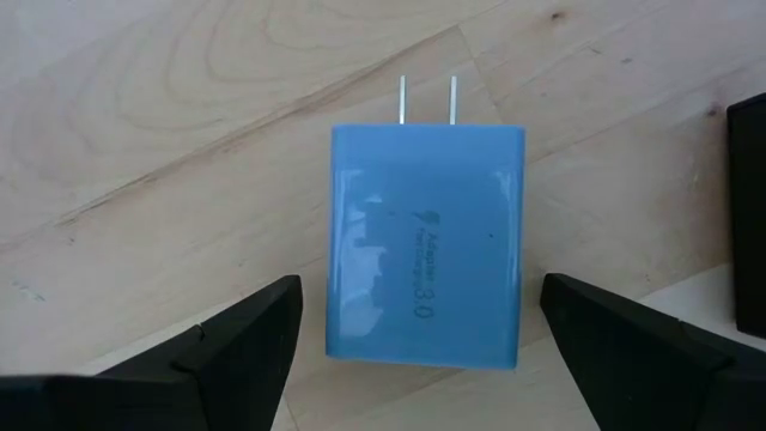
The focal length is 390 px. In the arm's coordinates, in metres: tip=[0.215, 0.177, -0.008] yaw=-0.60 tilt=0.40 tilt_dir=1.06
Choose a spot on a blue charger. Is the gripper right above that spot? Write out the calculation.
Blue charger: at (425, 237)
Going straight down, the gripper lands at: (422, 286)
Offset right in the image ≈ -0.001 m
Offset up in the image ≈ 0.014 m
Image right, in the arm's axes = (cos(yaw), sin(yaw)) = (cos(-0.60), sin(-0.60)) = (0.825, -0.565)
Image up, in the arm's axes = (-sin(yaw), cos(yaw)) = (0.565, 0.825)
Move = offset right × image right + offset up × image up = -0.001 × (0.825, -0.565) + 0.014 × (0.565, 0.825) = (0.007, 0.012) m
Target = tip + move = (0.215, 0.177) + (0.007, 0.012) = (0.222, 0.189) m
Length of the move = √(0.007² + 0.012²) = 0.014 m
Lined up (within 0.02 m)? 0.014 < 0.02, so yes
